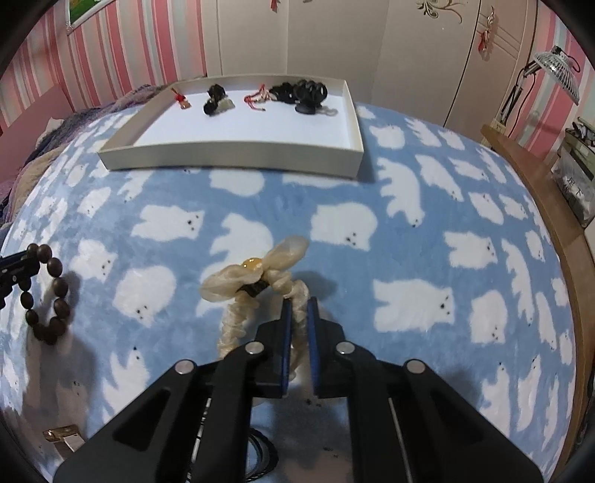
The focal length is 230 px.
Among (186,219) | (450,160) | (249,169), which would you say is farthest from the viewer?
(450,160)

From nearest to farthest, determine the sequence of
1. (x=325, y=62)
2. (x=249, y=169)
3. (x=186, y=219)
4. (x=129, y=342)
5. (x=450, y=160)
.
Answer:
(x=129, y=342) < (x=186, y=219) < (x=249, y=169) < (x=450, y=160) < (x=325, y=62)

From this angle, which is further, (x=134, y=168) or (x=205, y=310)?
(x=134, y=168)

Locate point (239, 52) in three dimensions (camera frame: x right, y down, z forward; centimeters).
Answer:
(-26.0, -85.6, 72.9)

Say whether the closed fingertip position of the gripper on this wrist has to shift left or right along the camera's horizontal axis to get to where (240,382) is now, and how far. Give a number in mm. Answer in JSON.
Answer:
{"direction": "left", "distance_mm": 18}

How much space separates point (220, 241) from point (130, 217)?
0.364ft

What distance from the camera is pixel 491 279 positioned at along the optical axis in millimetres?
163

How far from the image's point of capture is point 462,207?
0.688 ft

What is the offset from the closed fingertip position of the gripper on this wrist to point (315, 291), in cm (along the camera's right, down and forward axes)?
(1.1, -0.3, 2.9)

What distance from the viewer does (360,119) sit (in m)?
0.295

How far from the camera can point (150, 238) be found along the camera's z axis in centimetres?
17.4

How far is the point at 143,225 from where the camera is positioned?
0.181 meters

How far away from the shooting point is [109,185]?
21.1 centimetres

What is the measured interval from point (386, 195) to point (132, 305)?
24.8cm

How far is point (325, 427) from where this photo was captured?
0.107 meters

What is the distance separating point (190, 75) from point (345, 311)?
194.4 centimetres

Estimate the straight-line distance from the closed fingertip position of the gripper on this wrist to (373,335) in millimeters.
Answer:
58

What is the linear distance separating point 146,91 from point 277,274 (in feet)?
5.039

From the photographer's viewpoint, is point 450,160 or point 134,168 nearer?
point 134,168

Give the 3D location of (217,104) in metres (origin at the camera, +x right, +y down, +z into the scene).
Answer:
(-0.120, -0.208, 0.281)

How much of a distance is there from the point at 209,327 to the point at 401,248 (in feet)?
0.530

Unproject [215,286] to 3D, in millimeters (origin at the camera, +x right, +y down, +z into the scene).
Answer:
(-46, 23, 120)

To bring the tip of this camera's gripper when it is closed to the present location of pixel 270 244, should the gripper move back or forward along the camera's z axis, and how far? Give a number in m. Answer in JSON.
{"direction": "forward", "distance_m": 0.048}

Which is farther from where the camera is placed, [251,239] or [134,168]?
[134,168]

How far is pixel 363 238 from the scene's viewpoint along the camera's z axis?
0.605 ft

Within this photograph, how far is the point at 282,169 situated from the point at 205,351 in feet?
0.585

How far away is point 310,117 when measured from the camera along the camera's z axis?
289 mm
